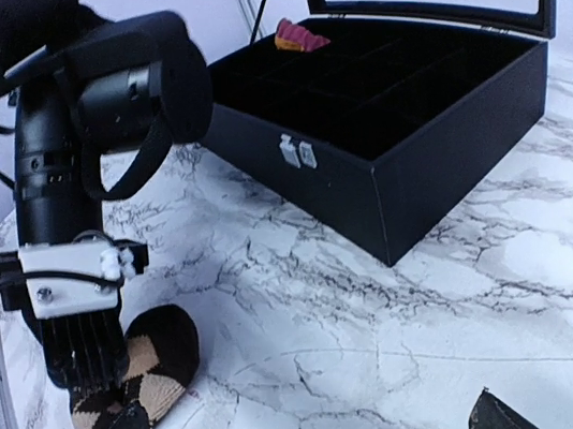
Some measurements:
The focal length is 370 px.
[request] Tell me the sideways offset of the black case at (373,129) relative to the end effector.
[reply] Estimate: 2.0 in right.
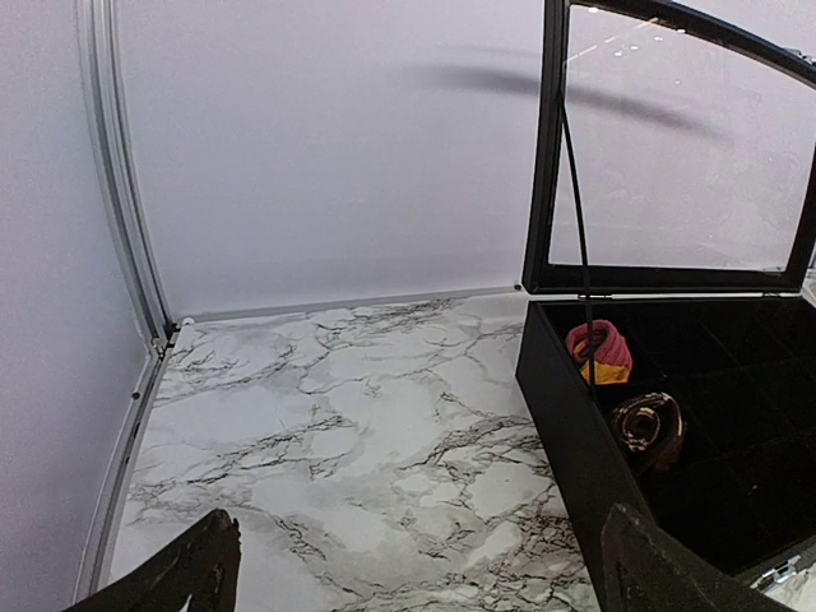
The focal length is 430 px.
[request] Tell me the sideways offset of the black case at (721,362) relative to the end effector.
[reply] Estimate: 10.2 in right.
